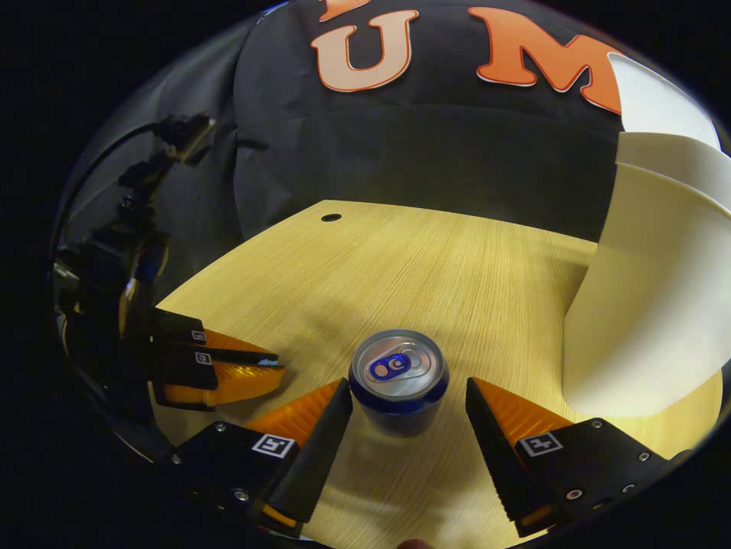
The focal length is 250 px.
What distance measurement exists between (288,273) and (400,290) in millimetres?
206

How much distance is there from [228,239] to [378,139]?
53.9 cm

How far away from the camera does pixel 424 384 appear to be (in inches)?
4.38

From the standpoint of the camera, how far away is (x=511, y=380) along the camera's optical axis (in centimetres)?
19.5

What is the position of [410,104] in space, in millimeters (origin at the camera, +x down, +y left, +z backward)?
(-455, -83, -435)

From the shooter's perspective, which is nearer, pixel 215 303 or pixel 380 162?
pixel 215 303

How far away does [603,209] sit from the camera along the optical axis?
344mm

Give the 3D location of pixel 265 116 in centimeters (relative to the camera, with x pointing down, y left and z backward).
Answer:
(-53.2, 32.9, -54.0)

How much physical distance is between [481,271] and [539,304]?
0.379 ft

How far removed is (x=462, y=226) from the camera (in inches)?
20.65

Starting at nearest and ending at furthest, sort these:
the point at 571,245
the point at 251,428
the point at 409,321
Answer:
1. the point at 251,428
2. the point at 409,321
3. the point at 571,245

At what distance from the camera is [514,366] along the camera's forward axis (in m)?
0.209

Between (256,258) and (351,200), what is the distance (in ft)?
1.330

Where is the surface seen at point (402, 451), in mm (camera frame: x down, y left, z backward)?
(172, -23, -156)

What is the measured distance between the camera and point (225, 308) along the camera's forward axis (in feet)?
1.156

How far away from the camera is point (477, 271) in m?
0.369

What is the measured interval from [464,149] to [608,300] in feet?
1.607

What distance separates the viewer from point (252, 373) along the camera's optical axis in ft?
0.587

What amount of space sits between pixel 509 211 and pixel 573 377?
0.493 m

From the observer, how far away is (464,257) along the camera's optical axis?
16.11 inches

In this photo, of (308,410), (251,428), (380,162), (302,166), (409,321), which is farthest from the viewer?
(302,166)

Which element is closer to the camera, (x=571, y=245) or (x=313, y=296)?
(x=313, y=296)

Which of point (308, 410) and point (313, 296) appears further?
point (313, 296)
